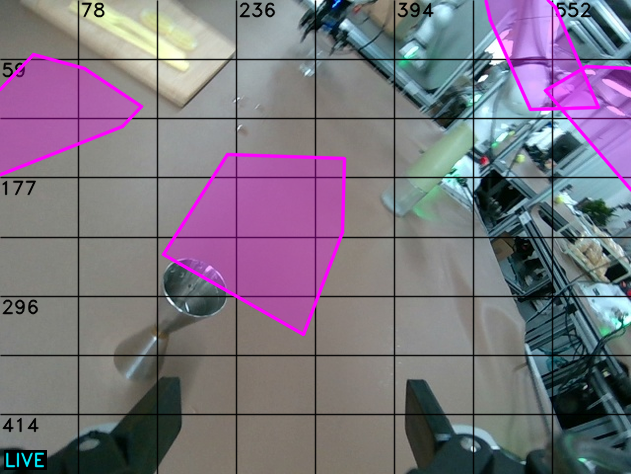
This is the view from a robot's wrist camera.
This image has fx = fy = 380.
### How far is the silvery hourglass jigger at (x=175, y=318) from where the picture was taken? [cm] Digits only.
26.0

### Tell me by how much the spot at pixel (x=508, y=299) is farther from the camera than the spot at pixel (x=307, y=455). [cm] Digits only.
60.9

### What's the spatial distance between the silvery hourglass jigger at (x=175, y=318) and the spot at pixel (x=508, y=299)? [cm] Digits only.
92.8

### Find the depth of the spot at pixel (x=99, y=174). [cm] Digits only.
42.1

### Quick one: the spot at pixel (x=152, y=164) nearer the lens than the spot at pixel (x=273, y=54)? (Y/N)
Y

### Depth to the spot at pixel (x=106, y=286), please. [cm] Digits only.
34.9

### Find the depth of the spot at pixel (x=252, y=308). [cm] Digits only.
43.9

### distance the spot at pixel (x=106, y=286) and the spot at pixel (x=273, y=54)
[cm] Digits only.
88.8

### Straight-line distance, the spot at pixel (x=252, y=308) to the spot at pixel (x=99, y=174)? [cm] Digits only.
22.7

